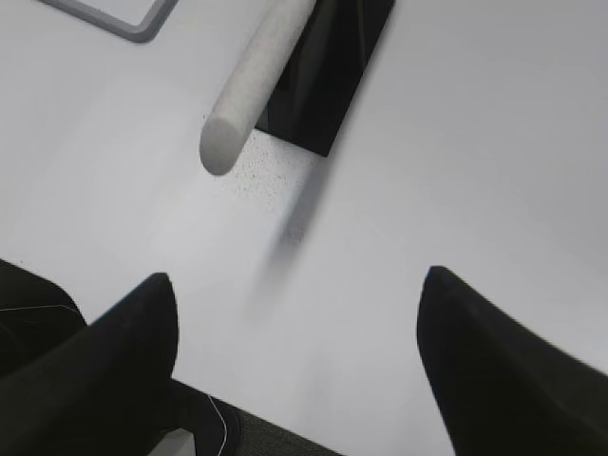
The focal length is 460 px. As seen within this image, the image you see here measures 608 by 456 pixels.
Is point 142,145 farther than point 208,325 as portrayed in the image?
Yes

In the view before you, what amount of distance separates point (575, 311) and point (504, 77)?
0.186 meters

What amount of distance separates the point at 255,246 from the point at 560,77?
0.919ft

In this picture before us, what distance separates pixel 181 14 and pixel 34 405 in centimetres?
36.7

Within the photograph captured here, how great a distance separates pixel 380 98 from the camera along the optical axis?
367 millimetres

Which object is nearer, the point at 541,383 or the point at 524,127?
the point at 541,383

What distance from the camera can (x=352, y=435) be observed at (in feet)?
1.007

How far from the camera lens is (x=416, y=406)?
0.313 metres

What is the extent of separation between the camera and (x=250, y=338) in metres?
0.318

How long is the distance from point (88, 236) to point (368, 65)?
0.809 feet

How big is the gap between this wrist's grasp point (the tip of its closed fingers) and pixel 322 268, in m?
0.212

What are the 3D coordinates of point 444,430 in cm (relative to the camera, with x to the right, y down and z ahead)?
(9.1, 14.6, 31.1)

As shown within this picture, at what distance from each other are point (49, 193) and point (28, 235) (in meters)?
0.032

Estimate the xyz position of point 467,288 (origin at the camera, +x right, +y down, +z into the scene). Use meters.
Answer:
(0.037, 0.018, 0.106)

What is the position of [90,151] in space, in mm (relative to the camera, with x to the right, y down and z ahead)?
(-158, -43, 344)

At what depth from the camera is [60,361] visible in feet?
0.258

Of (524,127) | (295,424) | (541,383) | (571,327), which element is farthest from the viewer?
(524,127)

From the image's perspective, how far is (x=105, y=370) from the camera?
0.260ft

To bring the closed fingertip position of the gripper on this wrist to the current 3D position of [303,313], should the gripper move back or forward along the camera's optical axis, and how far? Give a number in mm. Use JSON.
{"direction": "forward", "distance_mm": 203}

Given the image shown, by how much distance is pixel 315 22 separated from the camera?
0.247 m

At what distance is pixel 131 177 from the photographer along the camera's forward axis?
34.1 centimetres

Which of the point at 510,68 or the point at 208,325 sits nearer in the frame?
the point at 208,325

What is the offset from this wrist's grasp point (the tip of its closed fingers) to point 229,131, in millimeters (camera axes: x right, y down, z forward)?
(-31, -59, 74)

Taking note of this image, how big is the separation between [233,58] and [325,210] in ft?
0.467

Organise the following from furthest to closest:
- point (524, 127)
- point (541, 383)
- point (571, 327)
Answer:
1. point (524, 127)
2. point (571, 327)
3. point (541, 383)

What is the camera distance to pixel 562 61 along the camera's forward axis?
38.3 cm

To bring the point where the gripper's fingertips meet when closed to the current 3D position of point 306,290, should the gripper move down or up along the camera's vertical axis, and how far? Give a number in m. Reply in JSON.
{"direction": "down", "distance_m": 0.031}
